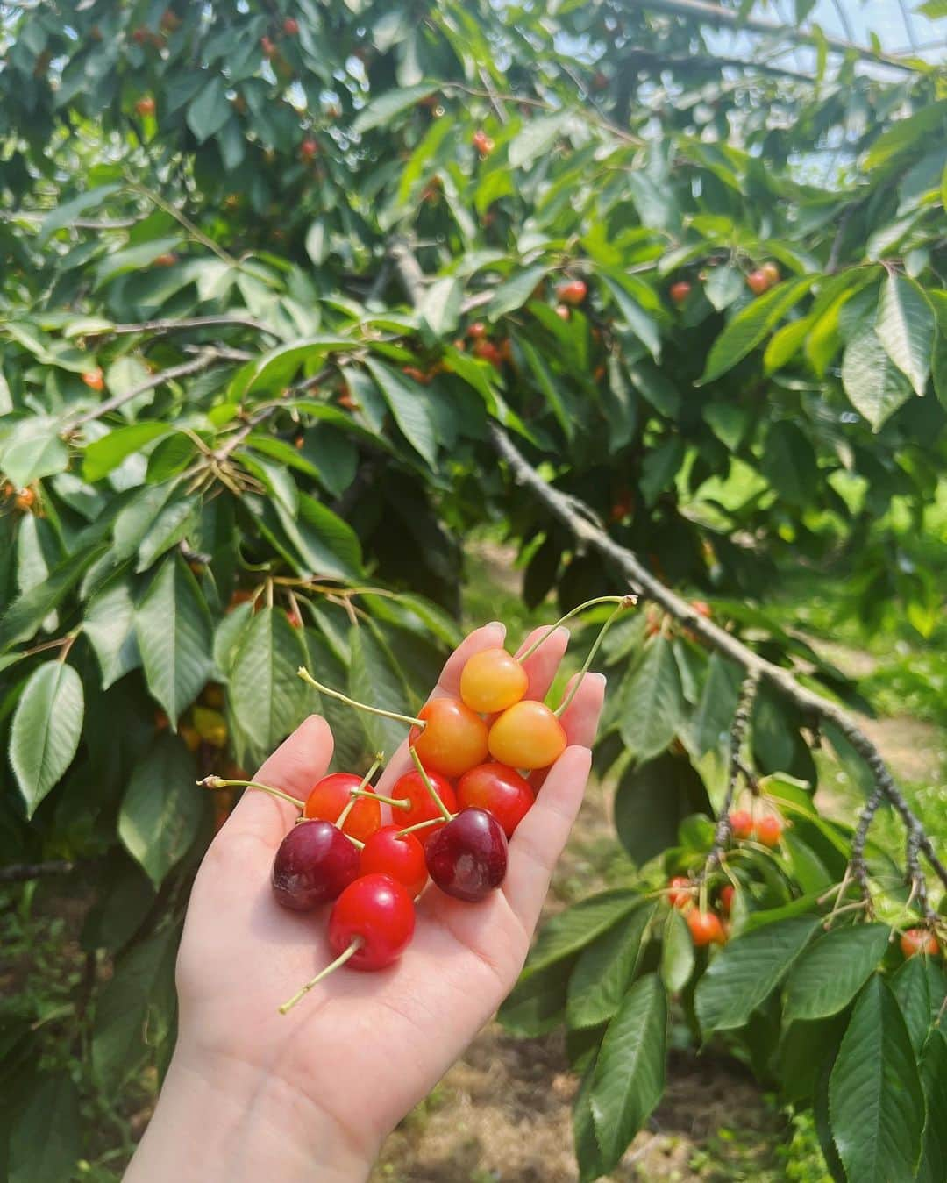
Tell me the distance between the cherry located at 373,922 and the red cherry located at 312,865. Give it in inches. Just the number.
0.8
please estimate depth for the ripe cherry located at 468,856
Give it in inches. Just the number.
10.7
So how far away from us is the cherry located at 373,922 in this picture? Give it in inches. Just the number.
10.4
Give me the range from the camera to the red cherry located at 312,865. Give it in inches. Just the number.
10.7
From where this photo was taken, how far away is pixel 380,667? Give it in inches. Just the number.
12.4
From where this photo was taken, how far away is pixel 177,806? Give it in inches. Just the number.
11.9
At what distance from the camera does pixel 393,694 appear? Give it in inches. Just the number.
12.3
What is the distance between the camera and pixel 191,459? Give it in inches. Just the number.
12.7
